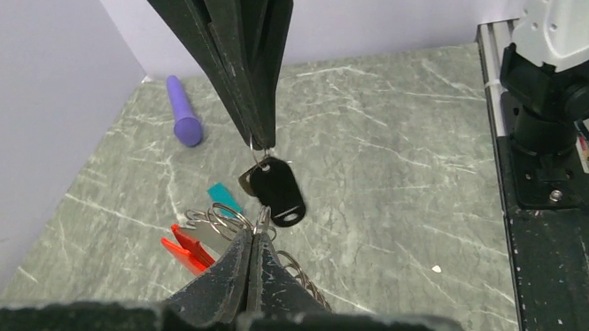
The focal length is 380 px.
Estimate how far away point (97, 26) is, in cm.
77.7
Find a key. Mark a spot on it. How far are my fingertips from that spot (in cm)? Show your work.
Where the fingertips would meet: pixel (255, 239), depth ≈ 14.9 cm
Key: pixel (273, 183), depth ≈ 18.3 cm
Ahead = object depth − fingertip depth = 18.3 − 14.9 = 3.4 cm
Right of the fingertips ≈ 0.7 cm
Down from the fingertips ≈ -2.3 cm
Straight-line distance = √(ahead² + right² + down²) = √(3.4² + 0.7² + (-2.3)²) = 4.2 cm
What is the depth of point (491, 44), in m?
0.624
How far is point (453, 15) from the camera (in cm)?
65.7
